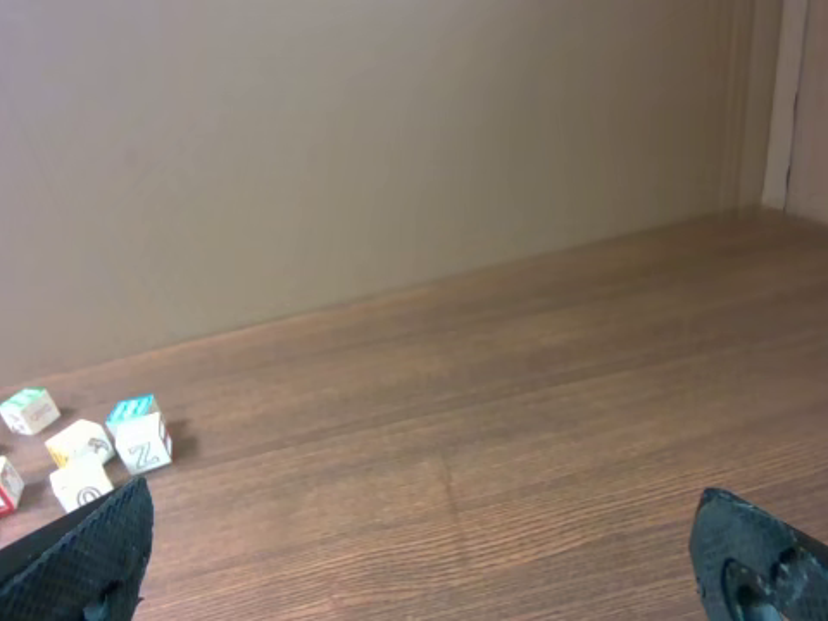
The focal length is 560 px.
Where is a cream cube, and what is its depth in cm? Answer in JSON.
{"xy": [26, 411], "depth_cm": 49.0}
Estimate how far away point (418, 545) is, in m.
0.317
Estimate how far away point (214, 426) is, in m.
0.456
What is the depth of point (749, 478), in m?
0.320
